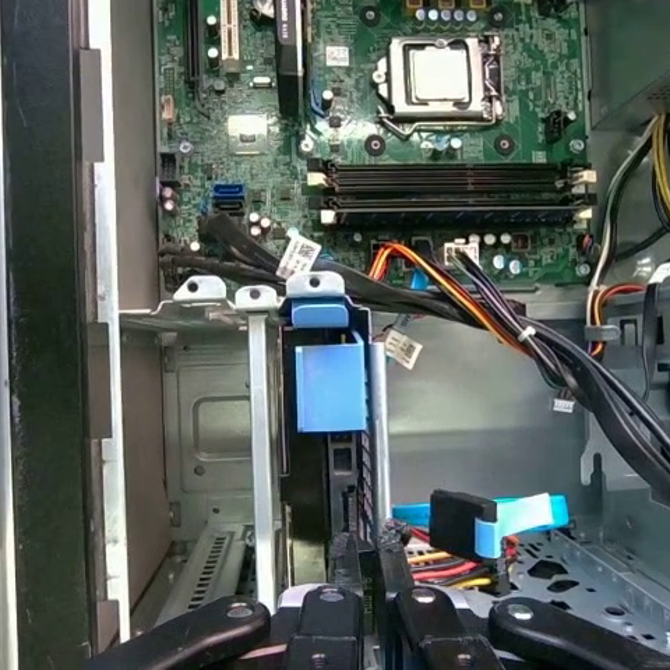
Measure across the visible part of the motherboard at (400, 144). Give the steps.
Real span ≈ 24.4 cm
Endpoints: (158, 144), (585, 144)
Span in the image = 585 - 158 = 427 px
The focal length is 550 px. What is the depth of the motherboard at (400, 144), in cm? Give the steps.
Distance from the camera = focal length * real span / span in the image = 550 * 24.4 / 427 = 31.4 cm
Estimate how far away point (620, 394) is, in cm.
24.1
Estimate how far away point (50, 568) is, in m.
0.14
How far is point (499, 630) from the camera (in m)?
0.10
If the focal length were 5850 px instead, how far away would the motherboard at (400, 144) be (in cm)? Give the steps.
Distance from the camera = focal length * real span / span in the image = 5850 * 24.4 / 427 = 334.3 cm
